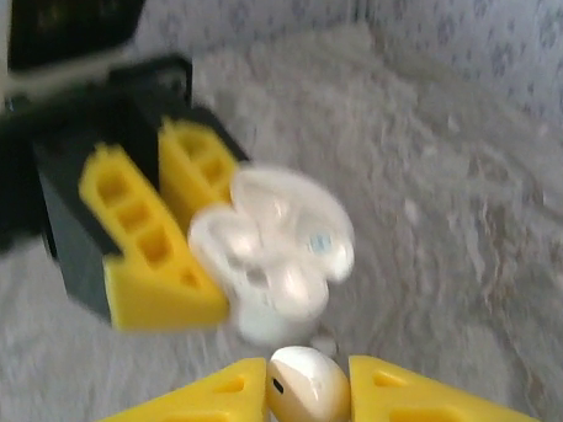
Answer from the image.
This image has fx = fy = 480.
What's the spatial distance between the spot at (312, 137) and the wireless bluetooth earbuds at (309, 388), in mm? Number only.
502
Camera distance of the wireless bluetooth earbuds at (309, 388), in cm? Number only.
8.5
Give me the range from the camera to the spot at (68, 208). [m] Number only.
0.143
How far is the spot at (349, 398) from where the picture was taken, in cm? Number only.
8.8
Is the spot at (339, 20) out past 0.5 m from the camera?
Yes
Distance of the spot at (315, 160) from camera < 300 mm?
No
